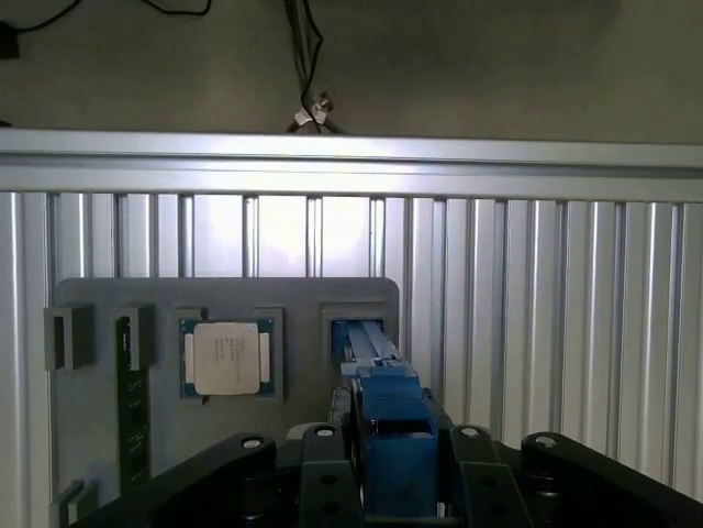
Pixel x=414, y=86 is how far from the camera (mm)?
Seen from the camera, pixel x=414, y=86 lies at a depth of 1090 mm.
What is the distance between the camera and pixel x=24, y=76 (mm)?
The range from the camera to pixel x=24, y=76 is 1040 mm.
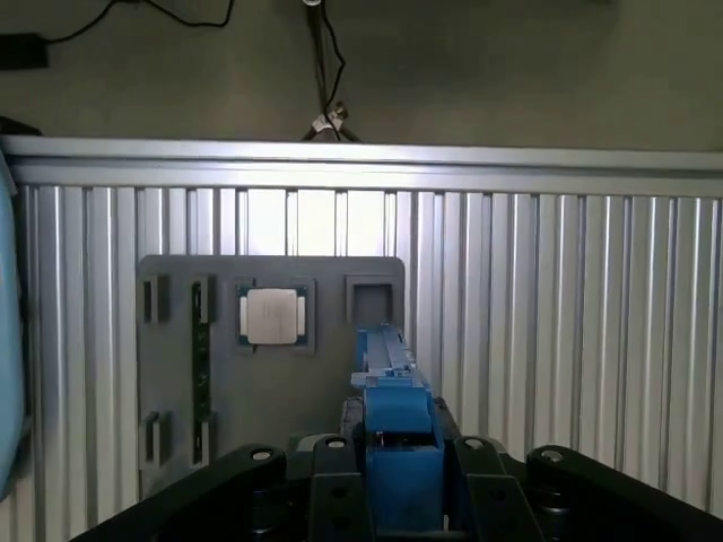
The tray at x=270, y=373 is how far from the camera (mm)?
Seen from the camera, the tray at x=270, y=373 lies at a depth of 351 mm.
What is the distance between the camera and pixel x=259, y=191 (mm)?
The range from the camera to pixel x=259, y=191 is 352 mm.
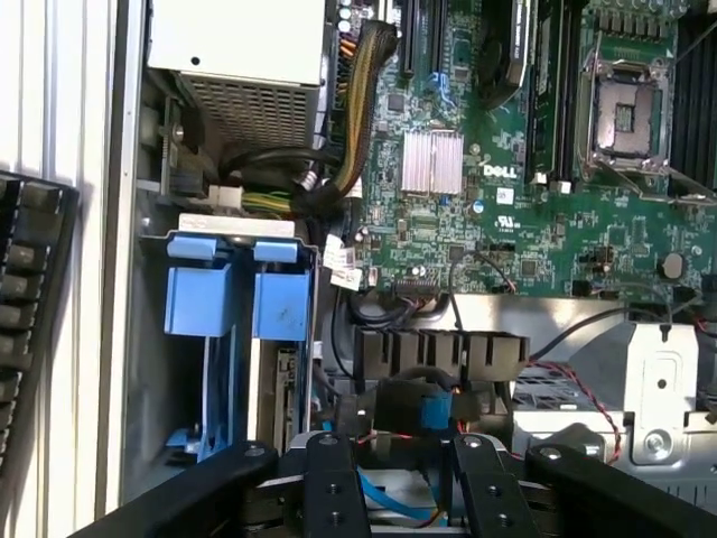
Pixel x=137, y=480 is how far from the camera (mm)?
Seen from the camera, pixel x=137, y=480 lies at a depth of 179 mm.
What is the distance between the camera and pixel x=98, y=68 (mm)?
The range from the camera to pixel x=98, y=68 is 313 mm.
